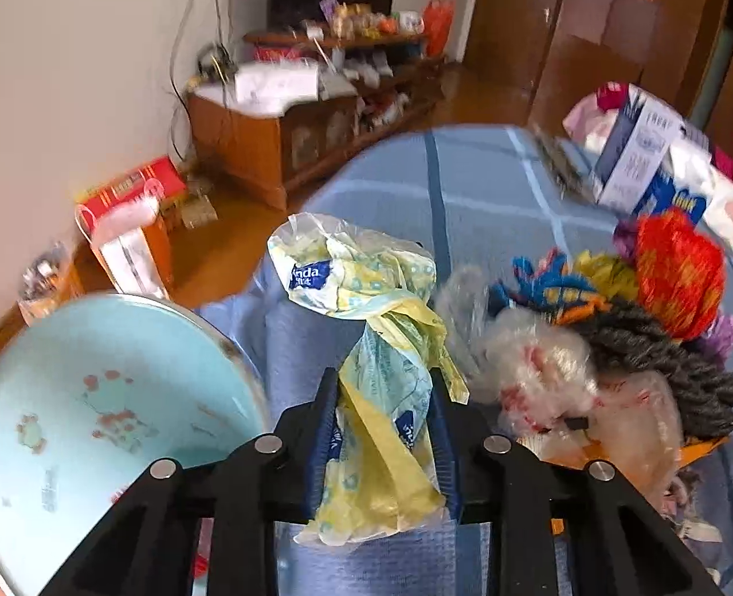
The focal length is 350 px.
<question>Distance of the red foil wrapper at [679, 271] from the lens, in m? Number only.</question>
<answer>0.128</answer>
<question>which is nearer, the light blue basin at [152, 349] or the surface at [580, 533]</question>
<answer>surface at [580, 533]</answer>
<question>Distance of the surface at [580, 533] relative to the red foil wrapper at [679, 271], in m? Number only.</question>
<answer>0.151</answer>
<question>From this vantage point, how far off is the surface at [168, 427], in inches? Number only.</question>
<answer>11.6</answer>
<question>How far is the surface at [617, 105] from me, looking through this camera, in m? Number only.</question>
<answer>1.095</answer>
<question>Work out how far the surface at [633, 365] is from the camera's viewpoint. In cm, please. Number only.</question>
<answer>11.6</answer>
